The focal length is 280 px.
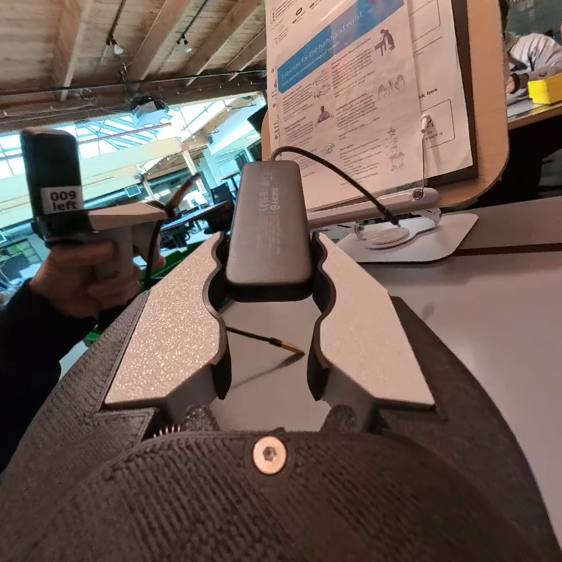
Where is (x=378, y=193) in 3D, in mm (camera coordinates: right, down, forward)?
(122, -112, 347)

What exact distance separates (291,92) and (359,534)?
53.1 centimetres

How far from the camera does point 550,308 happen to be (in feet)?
0.803

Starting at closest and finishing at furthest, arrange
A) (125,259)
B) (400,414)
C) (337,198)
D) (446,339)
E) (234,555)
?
(234,555) < (400,414) < (125,259) < (446,339) < (337,198)

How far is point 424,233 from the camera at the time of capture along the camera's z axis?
1.515ft

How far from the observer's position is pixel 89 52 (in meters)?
3.713

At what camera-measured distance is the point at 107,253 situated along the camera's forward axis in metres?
0.235

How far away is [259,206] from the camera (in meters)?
0.149

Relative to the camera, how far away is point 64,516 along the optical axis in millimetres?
44

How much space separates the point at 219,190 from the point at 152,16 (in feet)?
8.245

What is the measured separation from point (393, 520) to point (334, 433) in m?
0.014

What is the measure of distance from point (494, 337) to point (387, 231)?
0.305 m

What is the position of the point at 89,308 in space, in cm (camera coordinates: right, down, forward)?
(-20.1, 2.7, 28.8)

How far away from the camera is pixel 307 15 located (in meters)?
0.421

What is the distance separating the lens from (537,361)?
21.0cm

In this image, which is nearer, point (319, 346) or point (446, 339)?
point (319, 346)

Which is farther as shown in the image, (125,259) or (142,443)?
(125,259)

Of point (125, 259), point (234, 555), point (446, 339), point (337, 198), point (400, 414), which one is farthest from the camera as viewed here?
point (337, 198)

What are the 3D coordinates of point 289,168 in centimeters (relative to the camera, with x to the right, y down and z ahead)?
(0.5, -7.4, 17.8)

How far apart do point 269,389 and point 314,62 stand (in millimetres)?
465

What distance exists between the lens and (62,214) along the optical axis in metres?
0.220

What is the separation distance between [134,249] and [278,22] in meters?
0.496

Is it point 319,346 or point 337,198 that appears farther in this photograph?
point 337,198
